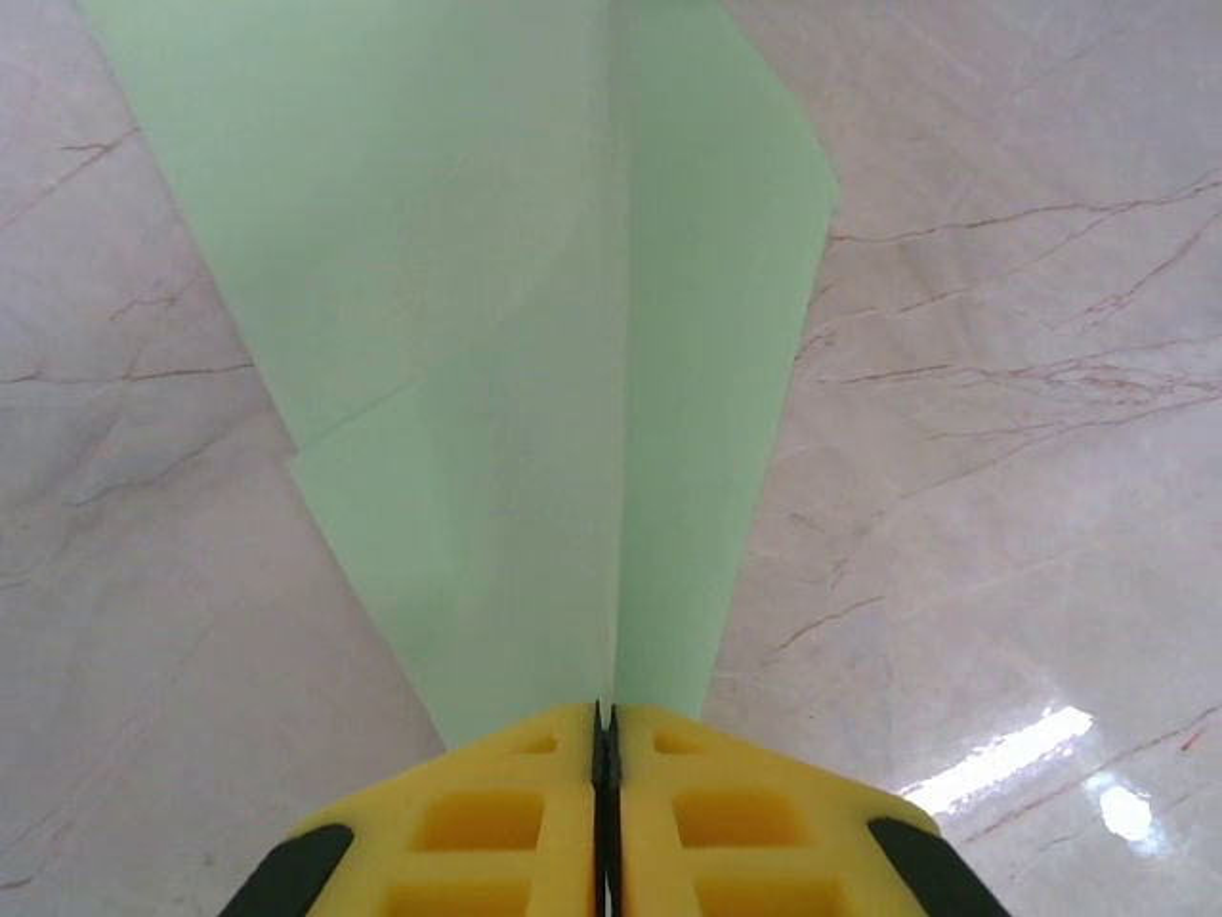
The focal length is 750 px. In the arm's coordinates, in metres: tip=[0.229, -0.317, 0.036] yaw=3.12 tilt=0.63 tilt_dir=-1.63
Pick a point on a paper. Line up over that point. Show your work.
Paper: pixel (510, 237)
Spot straight below the gripper: (601, 718)
Error right in the picture ~ -0.015 m
Error up in the picture ~ 0.075 m
Picture right, in the arm's axes = (cos(yaw), sin(yaw)) = (cos(3.12), sin(3.12)) = (-1.000, 0.022)
Picture up, in the arm's axes = (-sin(yaw), cos(yaw)) = (-0.022, -1.000)
Move = error right * picture right + error up * picture up = -0.015 * (-1.000, 0.022) + 0.075 * (-0.022, -1.000) = (0.013, -0.075) m
Goal = tip + move = (0.229, -0.317) + (0.013, -0.075) = (0.242, -0.392) m
Length of the move = sqrt(0.013**2 + (-0.075)**2) = 0.076 m
Already lined up (within 0.02 m)? 0.076 >= 0.02, so no
